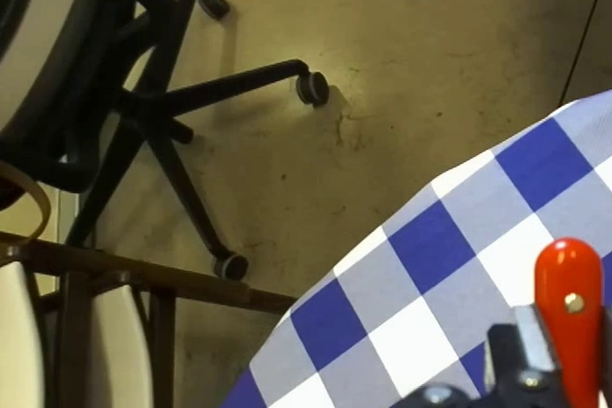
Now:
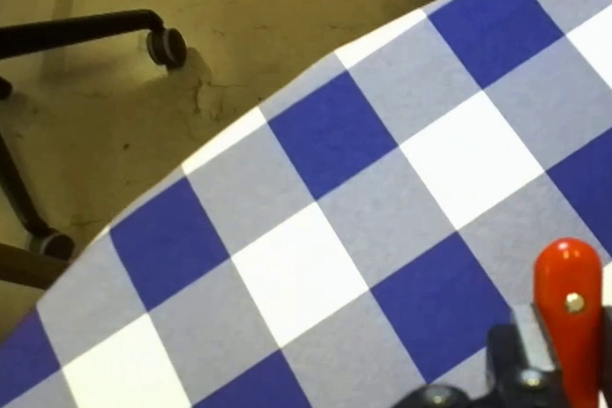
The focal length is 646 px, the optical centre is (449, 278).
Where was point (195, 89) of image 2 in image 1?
[337, 122]
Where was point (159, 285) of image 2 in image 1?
[323, 354]
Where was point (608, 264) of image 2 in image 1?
out of view
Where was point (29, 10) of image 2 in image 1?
[202, 63]
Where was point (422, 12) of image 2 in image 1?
[493, 153]
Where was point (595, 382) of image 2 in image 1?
moved
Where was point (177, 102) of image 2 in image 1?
[323, 135]
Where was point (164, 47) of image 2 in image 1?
[310, 88]
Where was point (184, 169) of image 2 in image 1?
[336, 272]
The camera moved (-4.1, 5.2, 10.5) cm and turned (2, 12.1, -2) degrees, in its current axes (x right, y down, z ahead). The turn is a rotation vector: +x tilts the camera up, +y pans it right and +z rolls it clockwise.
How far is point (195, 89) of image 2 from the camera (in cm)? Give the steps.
Same point in image 1: (337, 122)
Lens distortion: small
Without the rotation = (337, 122) rotated by (-2, -12.1, 2) degrees = (196, 131)
Shift in y = 131 - 89 = 42 px
Pixels from centre = 131 - 278 = -147 px
Depth = (focal length * move down - pixels from centre * move ahead) / shift = (646 * 5.2 - (-147) * 10.5) / 42 = (3359.2 - (-1543.5)) / 42 = 4902.7 / 42 = 116.7 cm
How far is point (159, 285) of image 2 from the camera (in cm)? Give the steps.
Same point in image 1: (323, 354)
Lens distortion: small
Without the rotation = (323, 354) rotated by (-2, -12.1, 2) degrees = (169, 376)
Shift in y = 376 - 285 = 91 px
Pixels from centre = 376 - 278 = 98 px
Depth = (focal length * move down - pixels from centre * move ahead) / shift = (646 * 5.2 - 98 * 10.5) / 91 = (3359.2 - 1029) / 91 = 2330.2 / 91 = 25.6 cm
